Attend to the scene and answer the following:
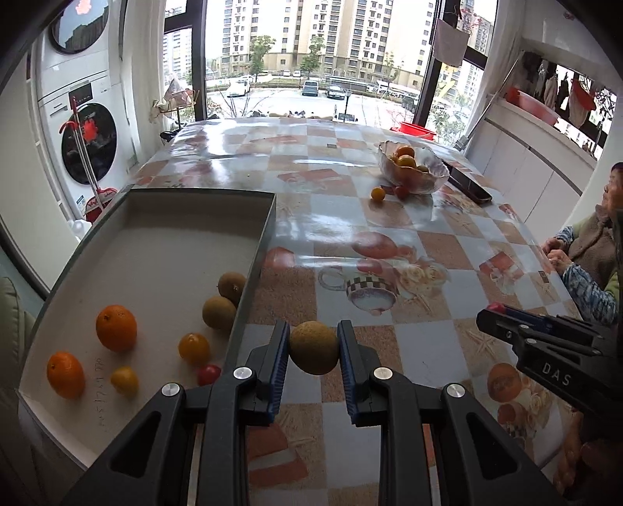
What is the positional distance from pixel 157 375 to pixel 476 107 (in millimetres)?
2409

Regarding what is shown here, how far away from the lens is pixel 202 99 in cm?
138.1

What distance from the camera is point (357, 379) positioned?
0.074m

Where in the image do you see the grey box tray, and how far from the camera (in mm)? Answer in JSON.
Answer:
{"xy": [164, 249], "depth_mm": 223}

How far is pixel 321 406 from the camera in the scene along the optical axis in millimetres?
149

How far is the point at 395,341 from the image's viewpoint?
0.188 meters

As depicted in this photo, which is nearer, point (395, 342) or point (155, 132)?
point (395, 342)

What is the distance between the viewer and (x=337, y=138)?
490 mm

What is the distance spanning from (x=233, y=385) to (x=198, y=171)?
373mm

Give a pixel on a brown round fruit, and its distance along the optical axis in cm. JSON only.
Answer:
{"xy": [314, 348], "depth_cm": 10.1}

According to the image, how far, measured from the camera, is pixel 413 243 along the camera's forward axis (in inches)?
10.73

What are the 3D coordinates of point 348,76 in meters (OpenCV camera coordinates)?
(0.418, -2.230, 2.197)

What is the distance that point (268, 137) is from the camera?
0.455 metres

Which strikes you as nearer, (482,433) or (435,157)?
(482,433)

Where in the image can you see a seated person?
(592, 249)

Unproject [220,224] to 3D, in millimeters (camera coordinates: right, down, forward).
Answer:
(-104, -45, 256)

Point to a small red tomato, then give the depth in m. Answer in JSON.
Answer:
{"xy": [209, 375], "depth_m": 0.134}

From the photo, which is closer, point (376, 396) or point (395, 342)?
point (376, 396)

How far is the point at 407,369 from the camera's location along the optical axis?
17.1 centimetres

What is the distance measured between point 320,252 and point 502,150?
1937mm

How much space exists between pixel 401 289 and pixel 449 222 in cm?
17.3
